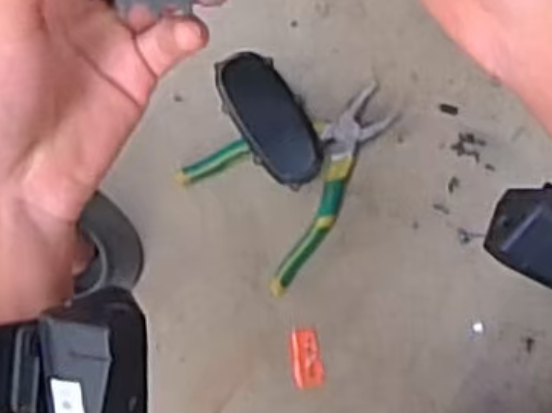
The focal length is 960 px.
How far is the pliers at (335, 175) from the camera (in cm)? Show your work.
Opposite edges: (374, 83), (275, 295)
True size across the line of sight ≈ 20.3 cm
Size in the image = sqrt((374 - 275)^2 + (295 - 83)^2) = 234 px
Depth = focal length * true size / size in the image = 960 * 20.3 / 234 = 83.3 cm
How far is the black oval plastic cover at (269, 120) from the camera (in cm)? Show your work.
Opposite edges: (231, 56), (310, 182)
True size across the line of sight ≈ 12.8 cm
Size in the image = sqrt((310 - 231)^2 + (182 - 56)^2) = 149 px
Depth = focal length * true size / size in the image = 960 * 12.8 / 149 = 82.5 cm
